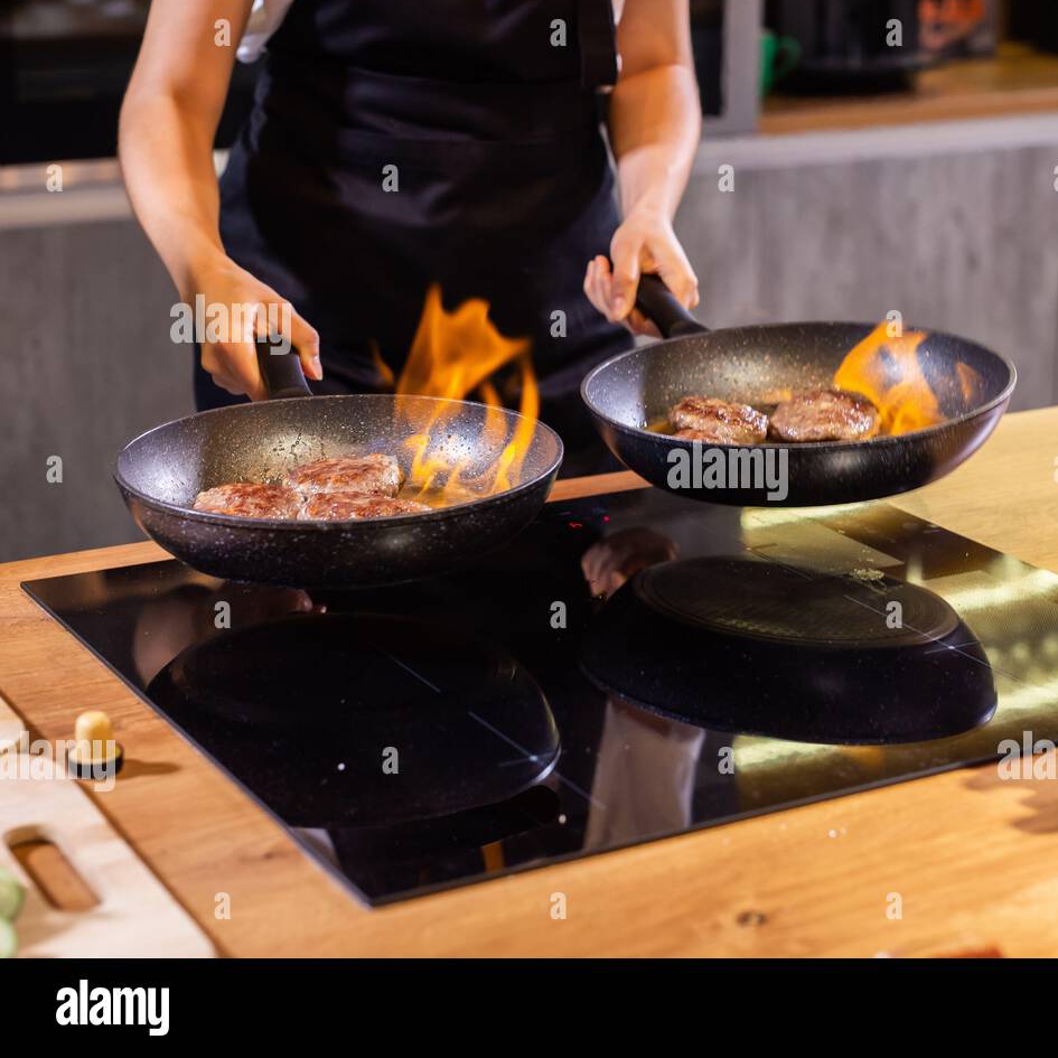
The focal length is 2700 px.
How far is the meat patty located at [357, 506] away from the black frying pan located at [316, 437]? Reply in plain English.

Straight line: 0.18m.

